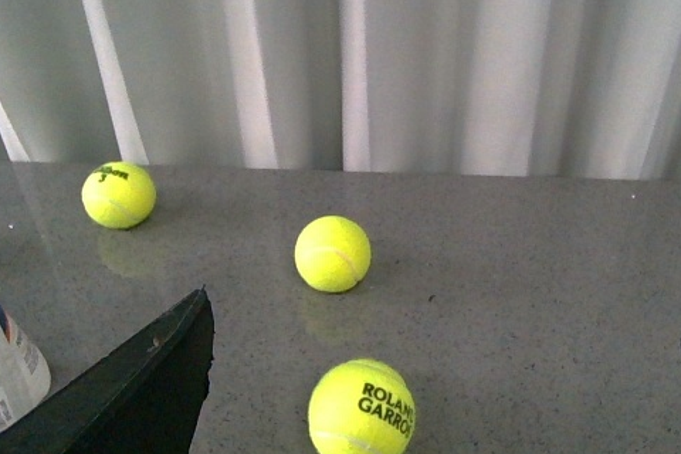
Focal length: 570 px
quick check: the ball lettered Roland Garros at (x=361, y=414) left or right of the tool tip left
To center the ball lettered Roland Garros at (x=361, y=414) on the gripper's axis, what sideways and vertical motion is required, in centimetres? left by 2.7; down by 21.3
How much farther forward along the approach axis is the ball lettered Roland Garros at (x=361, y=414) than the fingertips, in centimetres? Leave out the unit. 14.1
